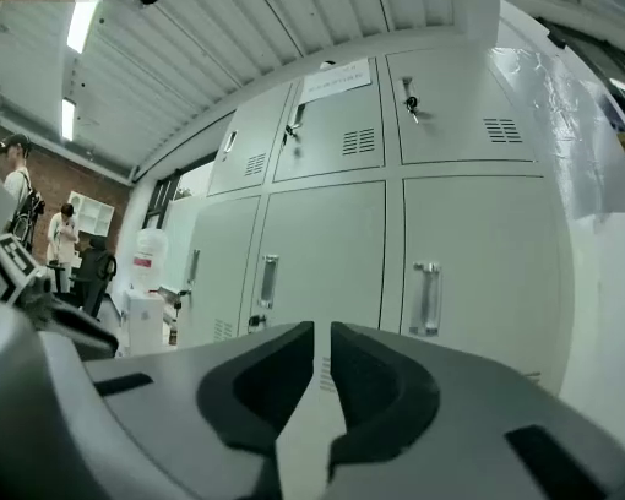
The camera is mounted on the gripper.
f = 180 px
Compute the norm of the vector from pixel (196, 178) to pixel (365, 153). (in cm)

284.6cm

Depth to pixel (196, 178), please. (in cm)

235.7cm

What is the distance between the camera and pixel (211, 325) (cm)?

43.9cm

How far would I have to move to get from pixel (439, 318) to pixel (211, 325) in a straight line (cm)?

49.9cm

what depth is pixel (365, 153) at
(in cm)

32.8cm

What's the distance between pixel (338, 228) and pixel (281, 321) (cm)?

20.8cm

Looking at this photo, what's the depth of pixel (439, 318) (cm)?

23.2cm

